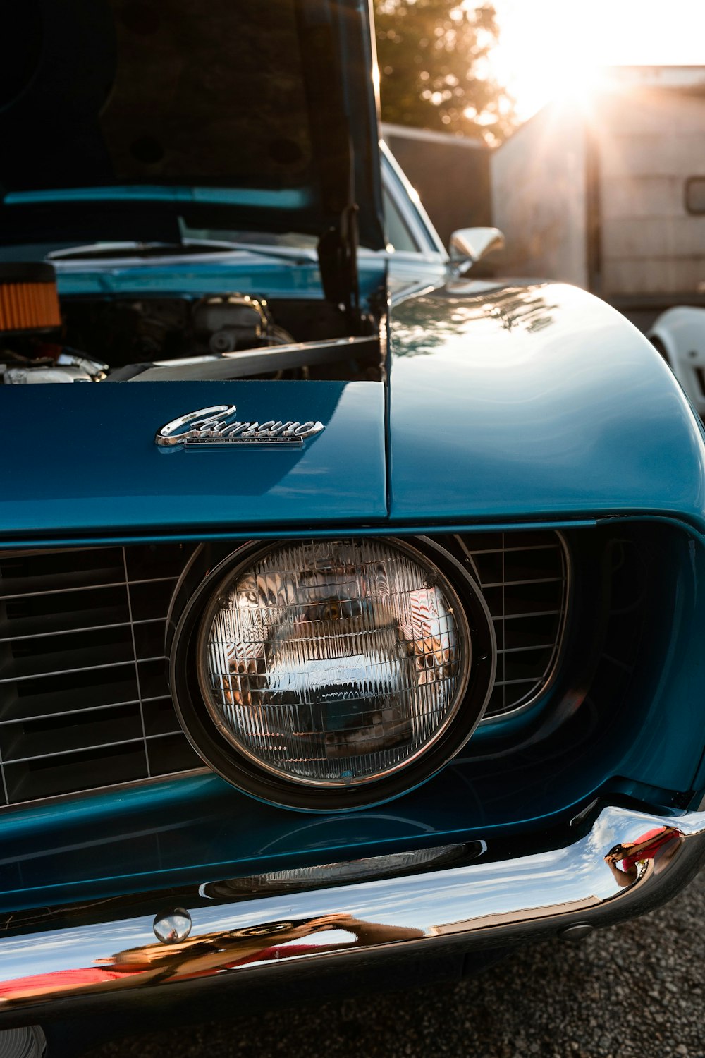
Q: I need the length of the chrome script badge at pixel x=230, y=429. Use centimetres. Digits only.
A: 10.7
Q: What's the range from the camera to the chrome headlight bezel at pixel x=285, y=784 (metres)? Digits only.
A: 0.789
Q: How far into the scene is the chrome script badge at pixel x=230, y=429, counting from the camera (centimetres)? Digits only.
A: 77.5
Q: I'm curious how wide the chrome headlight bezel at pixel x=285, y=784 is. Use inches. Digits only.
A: 8.4
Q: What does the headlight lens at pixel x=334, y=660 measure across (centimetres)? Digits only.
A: 18.2
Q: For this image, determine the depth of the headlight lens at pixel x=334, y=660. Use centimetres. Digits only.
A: 77.4
